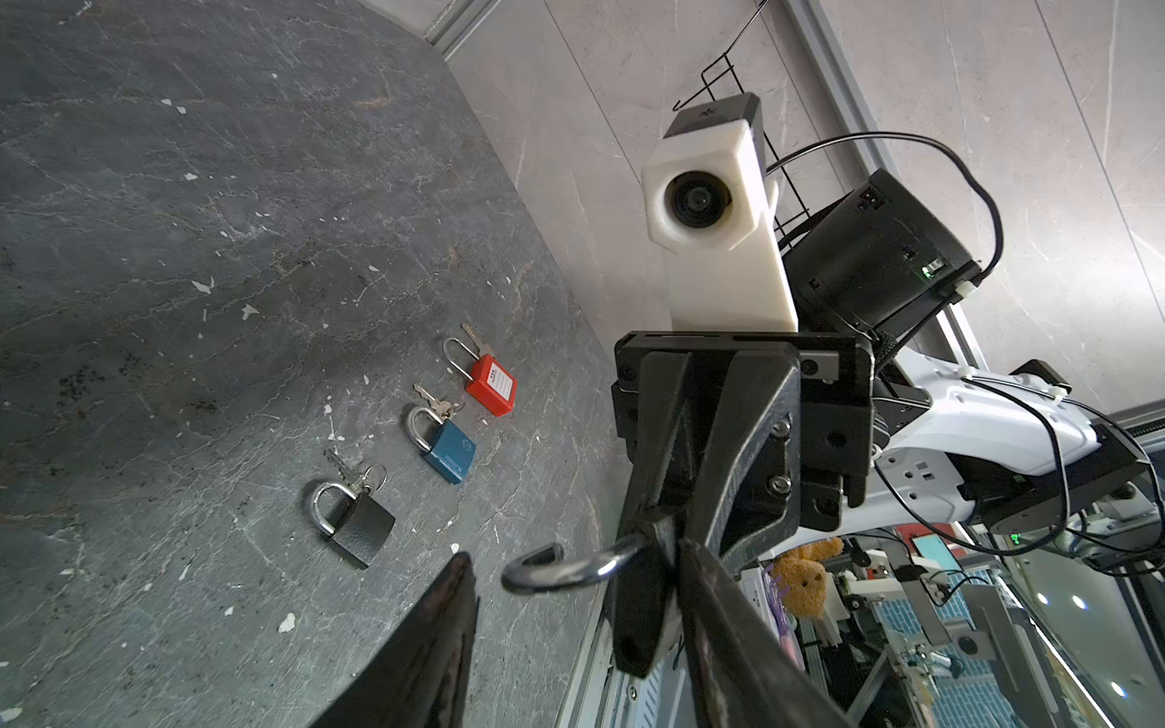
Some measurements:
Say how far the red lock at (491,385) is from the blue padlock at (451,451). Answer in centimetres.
8.2 cm
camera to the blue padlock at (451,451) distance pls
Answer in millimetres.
323 mm
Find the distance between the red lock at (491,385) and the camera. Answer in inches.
15.4 in
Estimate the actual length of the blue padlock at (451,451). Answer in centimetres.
6.2 cm
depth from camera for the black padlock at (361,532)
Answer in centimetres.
24.3 cm
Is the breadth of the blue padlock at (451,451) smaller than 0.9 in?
No
